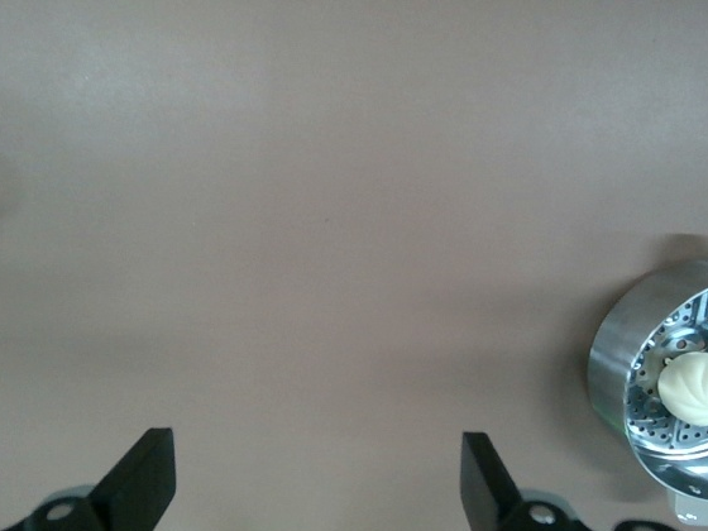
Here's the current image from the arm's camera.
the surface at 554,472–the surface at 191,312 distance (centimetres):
46.0
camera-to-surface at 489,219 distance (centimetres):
51.2
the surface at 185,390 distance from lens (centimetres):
54.8
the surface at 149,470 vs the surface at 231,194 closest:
surface at 149,470
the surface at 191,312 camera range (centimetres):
52.9
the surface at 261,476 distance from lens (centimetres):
57.2
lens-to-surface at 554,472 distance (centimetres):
57.7
